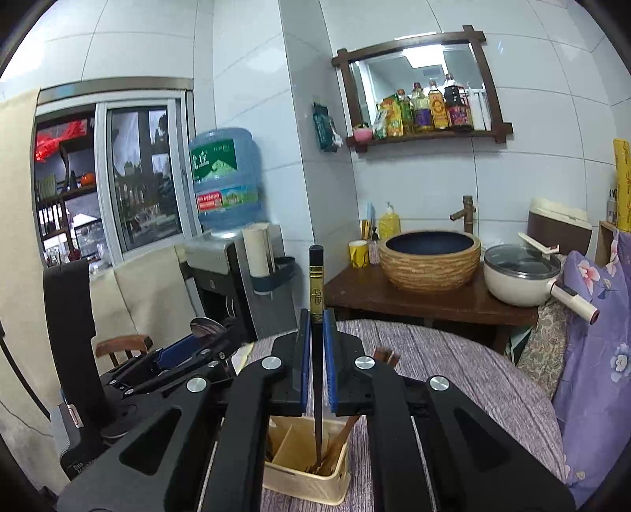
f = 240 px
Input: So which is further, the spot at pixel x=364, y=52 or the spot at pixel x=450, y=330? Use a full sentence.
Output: Of the two, the spot at pixel x=364, y=52 and the spot at pixel x=450, y=330, the farther is the spot at pixel x=364, y=52.
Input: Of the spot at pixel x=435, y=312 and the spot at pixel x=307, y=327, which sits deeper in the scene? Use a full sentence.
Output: Out of the spot at pixel x=435, y=312 and the spot at pixel x=307, y=327, the one further from the camera is the spot at pixel x=435, y=312.
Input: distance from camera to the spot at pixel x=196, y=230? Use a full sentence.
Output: The range from the camera to the spot at pixel x=196, y=230 is 40.3 in.
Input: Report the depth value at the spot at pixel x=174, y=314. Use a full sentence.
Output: From the lens, the spot at pixel x=174, y=314 is about 35.3 in away.
